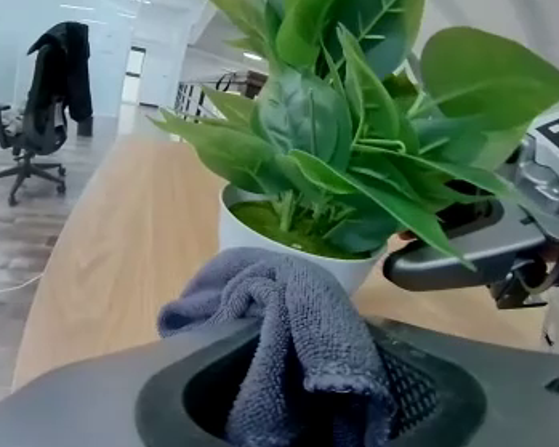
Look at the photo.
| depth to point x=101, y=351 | 0.14 m |
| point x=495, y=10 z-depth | 1.94 m |
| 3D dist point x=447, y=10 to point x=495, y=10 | 0.86 m |
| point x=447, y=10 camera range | 2.57 m |
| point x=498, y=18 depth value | 2.06 m |
